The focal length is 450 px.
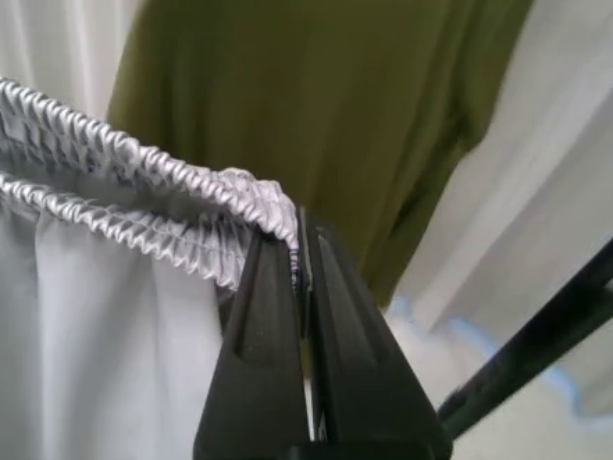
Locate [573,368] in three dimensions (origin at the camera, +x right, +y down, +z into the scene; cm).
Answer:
(69.5, 36.5, 125.0)

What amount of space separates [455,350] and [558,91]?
721 millimetres

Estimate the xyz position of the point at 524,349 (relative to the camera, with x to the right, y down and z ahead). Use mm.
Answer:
(209, 116, 456)

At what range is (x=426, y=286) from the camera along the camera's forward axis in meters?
1.214

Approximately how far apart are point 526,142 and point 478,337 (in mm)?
591

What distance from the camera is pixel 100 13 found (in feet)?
3.709

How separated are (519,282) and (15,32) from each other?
1.540 m

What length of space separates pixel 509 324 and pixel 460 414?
77.5 centimetres

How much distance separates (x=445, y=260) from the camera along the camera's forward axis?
1149 mm

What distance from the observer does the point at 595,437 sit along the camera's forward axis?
1.221 meters

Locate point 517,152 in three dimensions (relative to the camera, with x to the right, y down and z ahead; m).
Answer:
(0.423, -0.157, 0.961)

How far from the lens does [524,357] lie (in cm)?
45.8

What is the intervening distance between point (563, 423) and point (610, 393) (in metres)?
0.133

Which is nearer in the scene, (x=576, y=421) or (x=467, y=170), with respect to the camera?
(x=467, y=170)

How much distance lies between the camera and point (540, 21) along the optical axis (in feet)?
2.720

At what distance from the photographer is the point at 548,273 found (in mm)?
1106

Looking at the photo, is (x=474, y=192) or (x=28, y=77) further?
(x=28, y=77)

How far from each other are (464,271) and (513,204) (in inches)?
7.93

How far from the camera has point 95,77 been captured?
127.6 centimetres

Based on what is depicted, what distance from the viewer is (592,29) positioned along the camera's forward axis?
82.0cm
